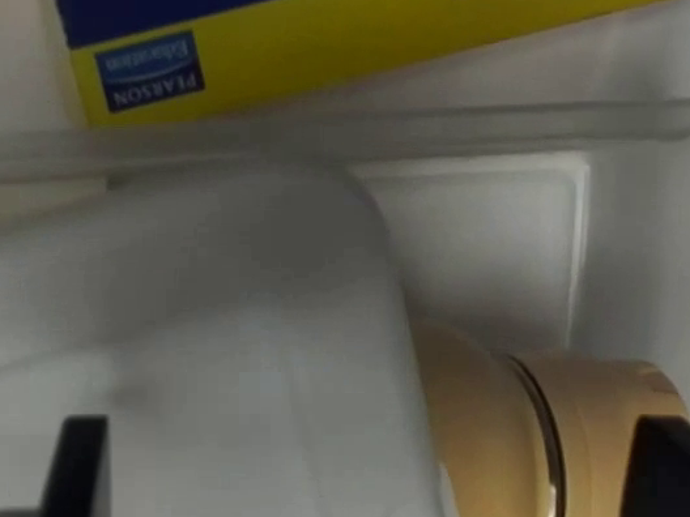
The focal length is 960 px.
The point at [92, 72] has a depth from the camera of 234 mm.
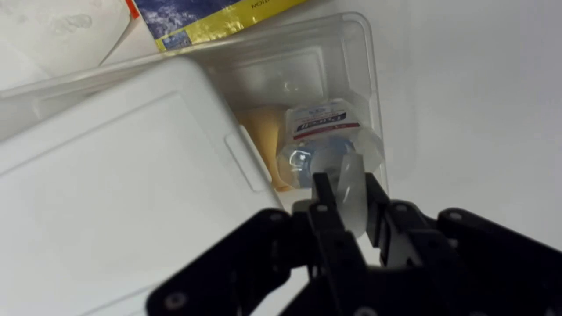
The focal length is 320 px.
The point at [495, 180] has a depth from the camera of 442 mm.
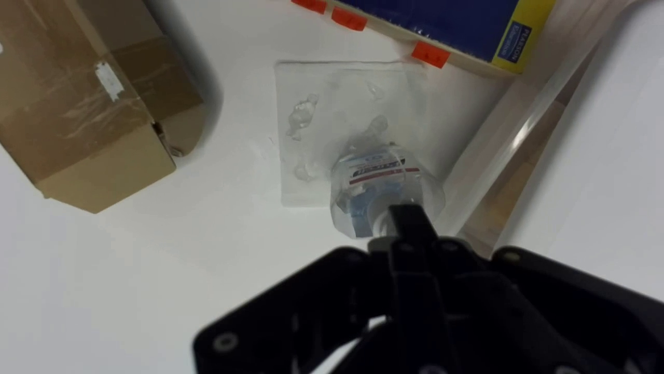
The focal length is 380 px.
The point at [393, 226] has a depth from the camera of 150 mm.
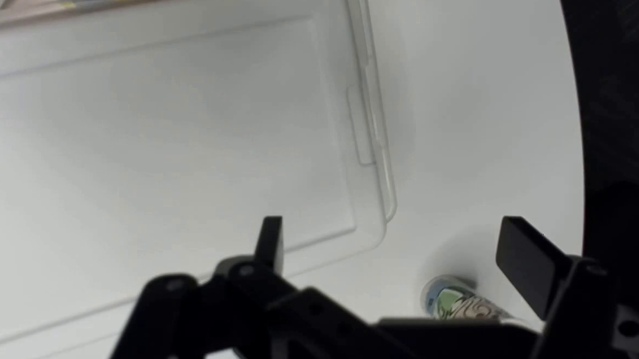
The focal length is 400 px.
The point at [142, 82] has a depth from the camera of 232 mm.
